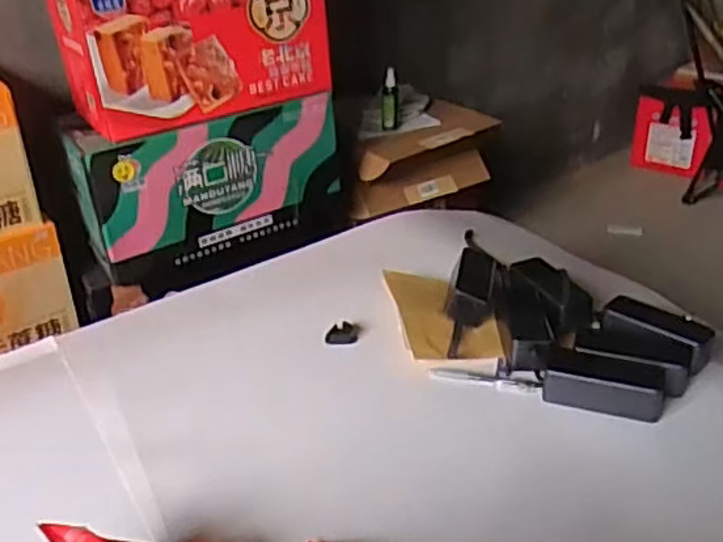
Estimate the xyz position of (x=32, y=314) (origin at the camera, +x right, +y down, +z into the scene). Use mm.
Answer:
(-594, 79, 1342)

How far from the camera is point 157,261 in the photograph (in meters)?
1.377

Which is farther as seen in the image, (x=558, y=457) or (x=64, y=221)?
(x=64, y=221)

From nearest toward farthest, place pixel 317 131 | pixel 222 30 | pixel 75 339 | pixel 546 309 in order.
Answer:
1. pixel 546 309
2. pixel 75 339
3. pixel 222 30
4. pixel 317 131

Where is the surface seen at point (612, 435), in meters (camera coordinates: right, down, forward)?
(0.270, 0.177, 0.802)

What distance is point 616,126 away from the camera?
8.258ft

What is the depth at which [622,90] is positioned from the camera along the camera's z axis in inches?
96.99

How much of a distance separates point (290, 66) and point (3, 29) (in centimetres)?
56.1

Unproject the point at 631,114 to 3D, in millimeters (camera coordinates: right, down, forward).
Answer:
(909, -526, 2501)

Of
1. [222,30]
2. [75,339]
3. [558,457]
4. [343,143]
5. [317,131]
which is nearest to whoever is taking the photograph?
[558,457]

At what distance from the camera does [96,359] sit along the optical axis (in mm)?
1019

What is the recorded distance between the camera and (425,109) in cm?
179.2

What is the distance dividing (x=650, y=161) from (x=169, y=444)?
6.927 feet

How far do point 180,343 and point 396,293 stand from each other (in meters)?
0.313

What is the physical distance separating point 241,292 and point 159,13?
479 millimetres

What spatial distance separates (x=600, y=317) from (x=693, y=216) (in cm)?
140.6

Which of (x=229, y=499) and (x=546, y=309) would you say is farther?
(x=546, y=309)

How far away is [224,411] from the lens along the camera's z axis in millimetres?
906

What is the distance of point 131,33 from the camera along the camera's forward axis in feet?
3.956

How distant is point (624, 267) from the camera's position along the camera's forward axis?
2.120 meters

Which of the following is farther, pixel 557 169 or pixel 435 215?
pixel 557 169

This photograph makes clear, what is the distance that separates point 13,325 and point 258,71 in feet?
2.073

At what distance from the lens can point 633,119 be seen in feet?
8.214
